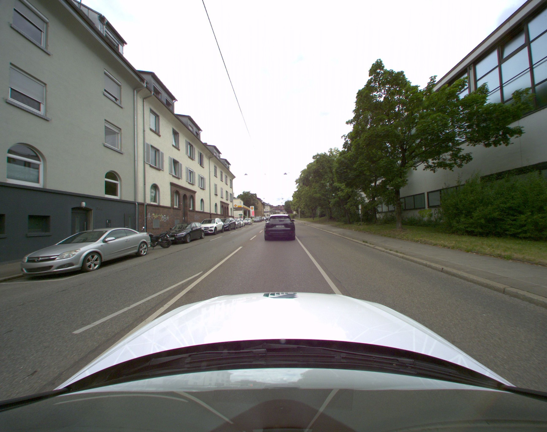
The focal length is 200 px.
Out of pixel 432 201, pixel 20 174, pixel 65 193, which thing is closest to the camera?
pixel 20 174

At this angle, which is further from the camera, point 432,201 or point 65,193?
point 432,201

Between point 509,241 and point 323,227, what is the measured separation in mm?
16045

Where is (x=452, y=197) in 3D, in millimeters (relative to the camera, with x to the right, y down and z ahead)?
(8935, -890, 10464)

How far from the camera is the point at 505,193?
8.84m

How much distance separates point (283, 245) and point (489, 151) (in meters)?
13.3

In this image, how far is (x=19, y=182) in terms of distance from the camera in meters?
8.44

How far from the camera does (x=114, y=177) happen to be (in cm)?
1528

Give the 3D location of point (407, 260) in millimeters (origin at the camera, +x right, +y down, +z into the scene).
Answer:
(4261, 1482, 6713)

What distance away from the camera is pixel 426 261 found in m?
5.98

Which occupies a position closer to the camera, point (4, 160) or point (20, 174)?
point (4, 160)

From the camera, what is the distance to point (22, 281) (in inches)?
235

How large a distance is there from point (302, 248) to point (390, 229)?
303 inches

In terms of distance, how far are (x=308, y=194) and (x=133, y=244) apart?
95.2 feet

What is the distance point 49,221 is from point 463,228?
758 inches

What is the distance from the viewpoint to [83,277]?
238 inches

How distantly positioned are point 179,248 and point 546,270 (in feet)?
43.5

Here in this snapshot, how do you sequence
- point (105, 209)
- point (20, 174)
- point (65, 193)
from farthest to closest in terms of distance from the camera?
point (105, 209) → point (65, 193) → point (20, 174)

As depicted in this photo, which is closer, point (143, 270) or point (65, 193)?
point (143, 270)

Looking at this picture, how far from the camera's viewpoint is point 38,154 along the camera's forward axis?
9.28 meters

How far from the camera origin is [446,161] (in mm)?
14113

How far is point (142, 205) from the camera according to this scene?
614 inches

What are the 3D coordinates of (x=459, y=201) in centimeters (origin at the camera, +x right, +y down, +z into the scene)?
(899, -67, 1008)
